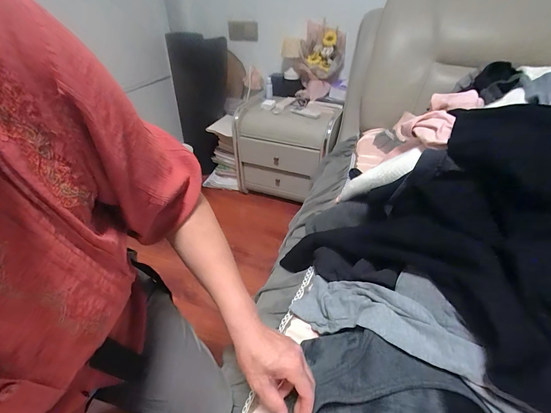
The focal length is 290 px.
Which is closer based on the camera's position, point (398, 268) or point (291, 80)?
point (398, 268)

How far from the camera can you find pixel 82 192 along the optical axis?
23.2cm

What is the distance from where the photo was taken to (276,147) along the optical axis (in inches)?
52.14

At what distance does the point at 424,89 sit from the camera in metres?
1.10

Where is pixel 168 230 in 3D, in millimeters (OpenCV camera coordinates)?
(-142, 32, 384)

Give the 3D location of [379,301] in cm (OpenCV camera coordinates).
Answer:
(16.1, 14.7, 44.8)

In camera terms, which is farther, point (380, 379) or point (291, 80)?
point (291, 80)

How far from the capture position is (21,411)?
0.22m

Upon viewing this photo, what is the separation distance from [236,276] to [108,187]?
0.658 feet

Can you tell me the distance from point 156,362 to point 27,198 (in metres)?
0.34

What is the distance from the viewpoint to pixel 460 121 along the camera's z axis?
486mm

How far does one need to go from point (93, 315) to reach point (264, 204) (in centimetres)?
130.1

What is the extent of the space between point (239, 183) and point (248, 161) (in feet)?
0.61

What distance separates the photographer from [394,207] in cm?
51.2

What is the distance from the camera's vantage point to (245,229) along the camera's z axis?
4.608 ft

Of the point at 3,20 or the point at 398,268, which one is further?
the point at 398,268

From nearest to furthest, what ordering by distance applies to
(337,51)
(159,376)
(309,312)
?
(159,376) < (309,312) < (337,51)

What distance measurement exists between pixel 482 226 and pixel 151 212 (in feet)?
1.39

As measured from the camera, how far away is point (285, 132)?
4.266ft

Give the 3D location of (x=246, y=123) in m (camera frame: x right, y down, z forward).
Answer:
(-0.135, -0.391, 1.362)

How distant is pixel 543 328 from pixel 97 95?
1.605ft

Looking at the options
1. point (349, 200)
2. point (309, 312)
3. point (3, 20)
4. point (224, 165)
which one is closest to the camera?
point (3, 20)

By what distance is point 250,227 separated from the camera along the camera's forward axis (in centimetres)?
141.9
